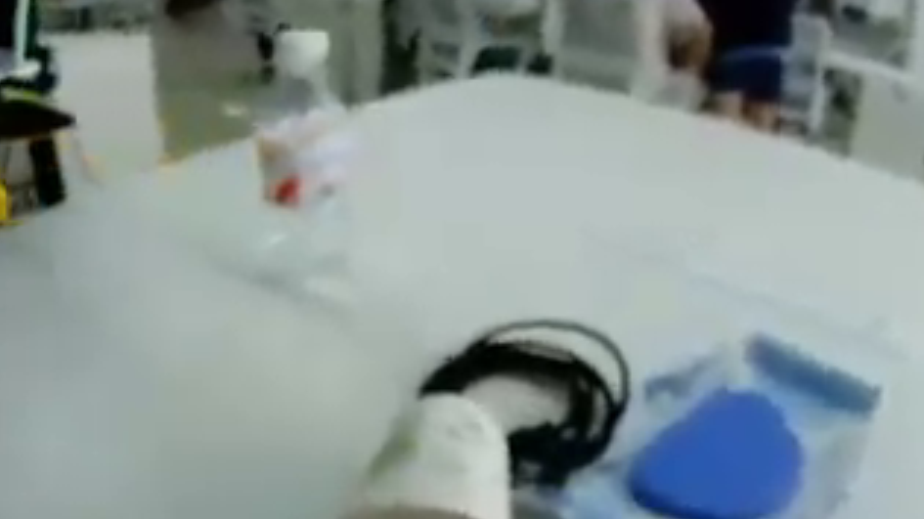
Estimate how far from the lens the bottle is. In millimetres, please.
373

Grasp planning: width of the bottle? In millimetres, please.
59

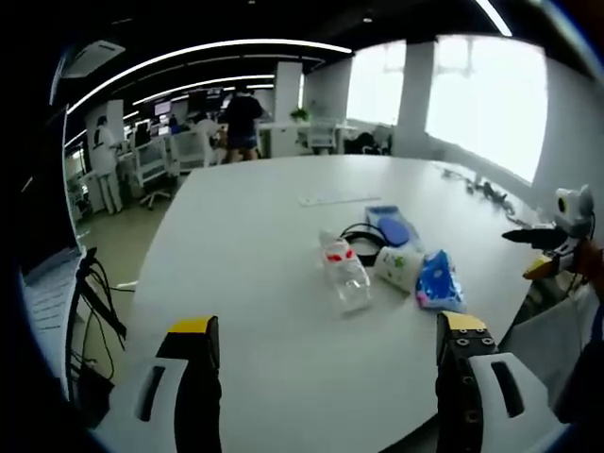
Estimate how far from the lens the white paper cup is. In millimetres, please.
323

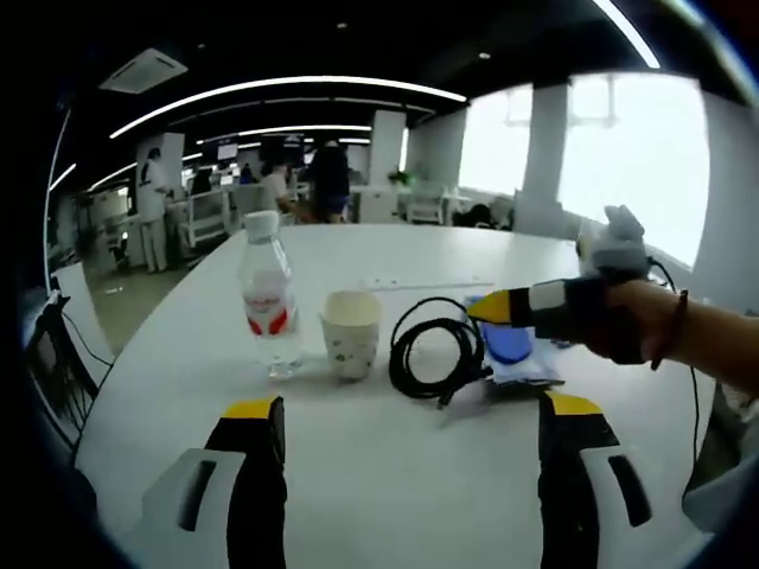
Estimate how far from the lens the cup is. In millimetres, please.
276

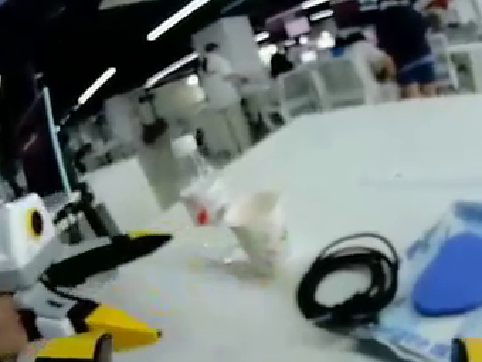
Estimate how far from the lens the paper cup near [255, 236] is. In millimetres, please.
321

